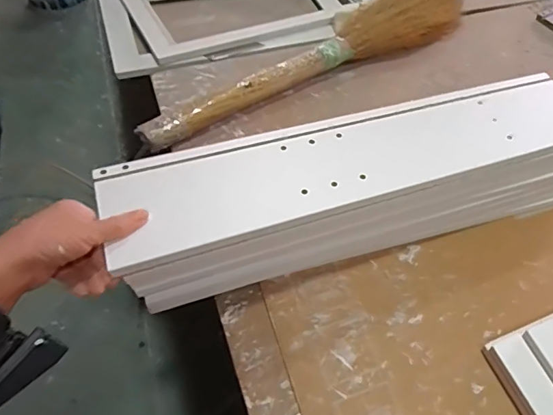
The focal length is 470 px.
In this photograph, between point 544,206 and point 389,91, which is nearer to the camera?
point 544,206

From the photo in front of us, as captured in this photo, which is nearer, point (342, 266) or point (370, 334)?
point (370, 334)

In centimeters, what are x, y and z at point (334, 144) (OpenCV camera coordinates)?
(6.7, -6.7, 50.0)

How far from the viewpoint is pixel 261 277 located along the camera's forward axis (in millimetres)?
520

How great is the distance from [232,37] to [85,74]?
1353 mm

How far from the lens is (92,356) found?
131.3 cm

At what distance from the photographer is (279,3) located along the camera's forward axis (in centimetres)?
92.7

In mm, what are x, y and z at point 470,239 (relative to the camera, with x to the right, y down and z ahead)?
(248, 41, 554)

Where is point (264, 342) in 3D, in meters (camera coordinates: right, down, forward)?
(-0.008, 0.143, 0.496)

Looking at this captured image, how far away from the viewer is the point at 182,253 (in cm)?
43.4

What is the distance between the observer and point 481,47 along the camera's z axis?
80.7cm

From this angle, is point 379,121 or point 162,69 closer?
point 379,121

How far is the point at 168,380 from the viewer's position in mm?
1259

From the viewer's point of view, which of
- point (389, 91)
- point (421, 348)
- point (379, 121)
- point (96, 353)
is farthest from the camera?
point (96, 353)

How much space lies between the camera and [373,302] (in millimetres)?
510

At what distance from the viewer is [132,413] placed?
123.2 cm

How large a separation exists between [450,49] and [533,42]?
0.16 m

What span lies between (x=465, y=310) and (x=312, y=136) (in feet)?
0.85

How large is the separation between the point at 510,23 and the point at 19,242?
861 mm

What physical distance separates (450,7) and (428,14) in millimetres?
74

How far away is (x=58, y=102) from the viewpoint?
1905mm

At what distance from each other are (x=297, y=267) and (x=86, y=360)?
98.8cm

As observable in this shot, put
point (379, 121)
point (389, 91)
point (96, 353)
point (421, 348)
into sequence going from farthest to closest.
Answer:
point (96, 353), point (389, 91), point (379, 121), point (421, 348)
